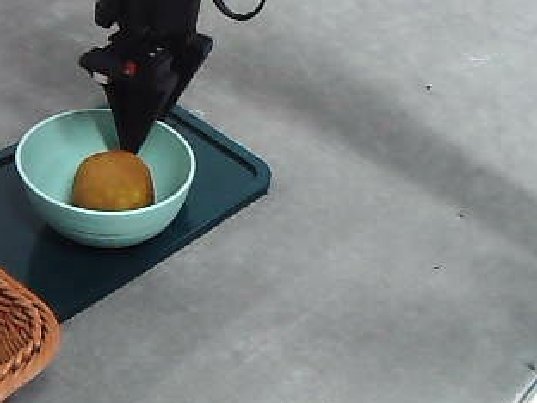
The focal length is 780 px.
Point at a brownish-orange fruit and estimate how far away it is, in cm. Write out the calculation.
Pixel: (112, 179)
Opposite edges: (74, 180), (152, 180)
Apparent span = 152 − 74 = 78 px
Physical span ≈ 5.3 cm
Depth = focal length × physical span / apparent span = 780 × 5.3 / 78 = 53.0 cm
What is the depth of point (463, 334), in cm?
55.8
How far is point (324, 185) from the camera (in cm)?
65.3
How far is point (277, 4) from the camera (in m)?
0.86
